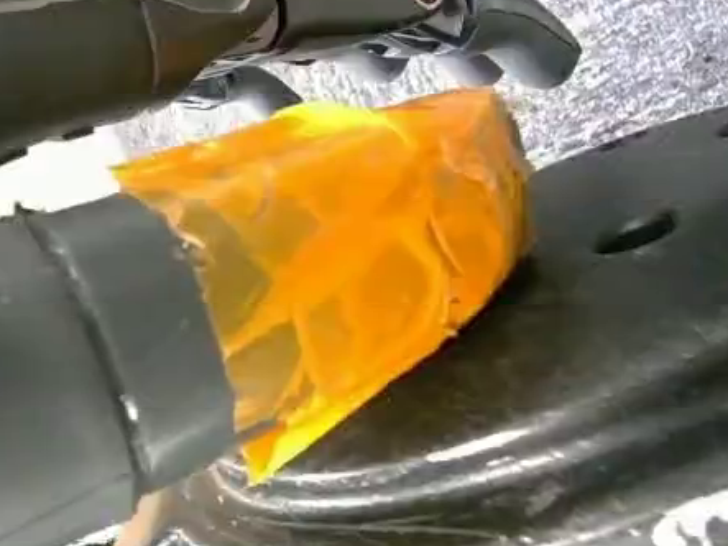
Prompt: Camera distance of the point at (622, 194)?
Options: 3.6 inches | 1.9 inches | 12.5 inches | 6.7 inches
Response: 3.6 inches

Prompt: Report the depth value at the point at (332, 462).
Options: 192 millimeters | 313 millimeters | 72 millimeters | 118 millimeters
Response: 72 millimeters

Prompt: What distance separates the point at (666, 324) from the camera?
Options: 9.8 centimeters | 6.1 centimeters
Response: 6.1 centimeters

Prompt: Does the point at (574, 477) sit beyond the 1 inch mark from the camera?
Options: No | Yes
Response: Yes

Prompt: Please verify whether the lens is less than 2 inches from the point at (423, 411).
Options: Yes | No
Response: No

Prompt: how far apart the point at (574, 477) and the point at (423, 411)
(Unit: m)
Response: 0.017 meters.

